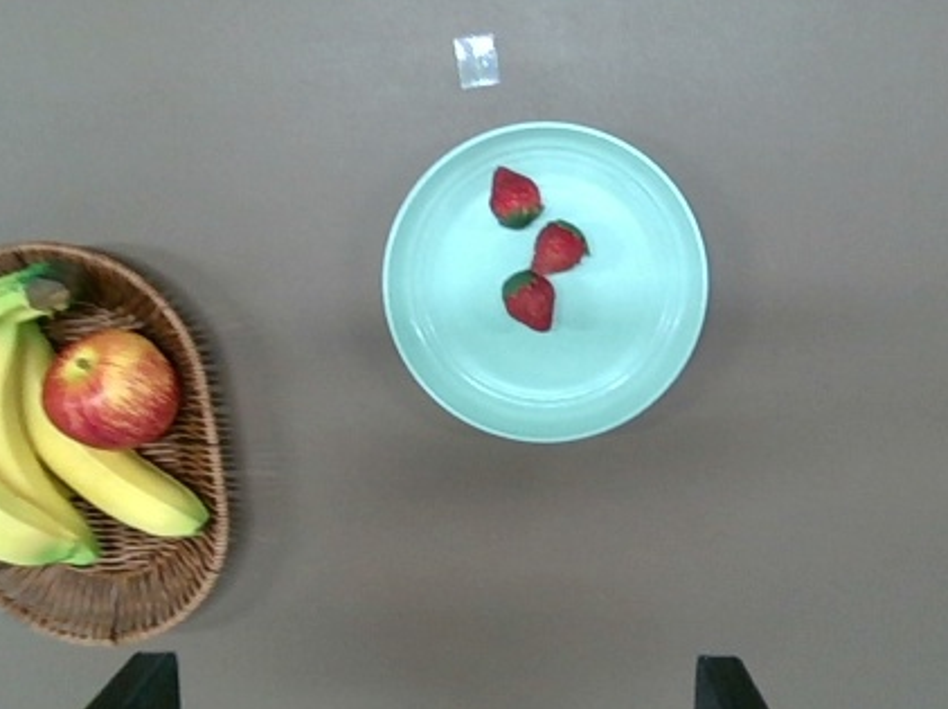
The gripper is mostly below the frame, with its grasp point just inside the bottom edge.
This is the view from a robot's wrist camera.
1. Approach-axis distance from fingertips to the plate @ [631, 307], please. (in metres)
about 0.391 metres
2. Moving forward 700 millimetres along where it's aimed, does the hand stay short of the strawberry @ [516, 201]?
nope
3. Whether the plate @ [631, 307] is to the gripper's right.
yep
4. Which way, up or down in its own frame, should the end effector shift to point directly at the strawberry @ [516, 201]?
up
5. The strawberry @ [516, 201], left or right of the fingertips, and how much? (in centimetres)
right 2.2 centimetres
